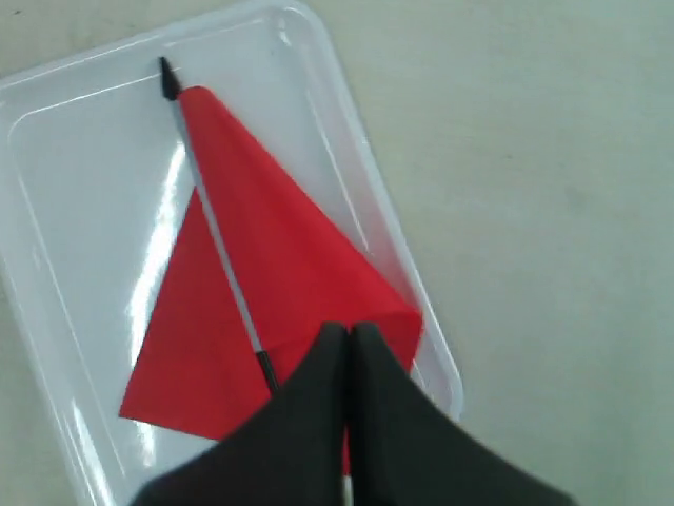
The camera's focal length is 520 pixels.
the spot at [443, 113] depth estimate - 30.9 cm
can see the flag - yes
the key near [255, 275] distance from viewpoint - not in this picture
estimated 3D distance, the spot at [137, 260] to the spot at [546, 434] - 24.3 cm
